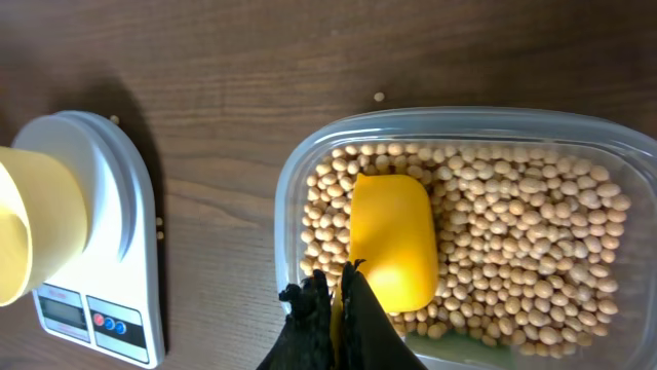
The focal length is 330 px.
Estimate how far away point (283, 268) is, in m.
0.166
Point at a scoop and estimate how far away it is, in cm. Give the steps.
Pixel: (393, 234)
Endpoints: (394, 175), (394, 311)
Size in pixels = 311 - 175 = 136 px
True size ≈ 6.0 cm
Distance from the camera = focal length · true size / size in pixels = 330 · 6.0 / 136 = 14.6 cm
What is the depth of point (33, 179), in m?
0.226
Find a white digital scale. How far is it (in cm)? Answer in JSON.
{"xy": [97, 301], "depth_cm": 29.4}
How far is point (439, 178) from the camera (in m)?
0.157
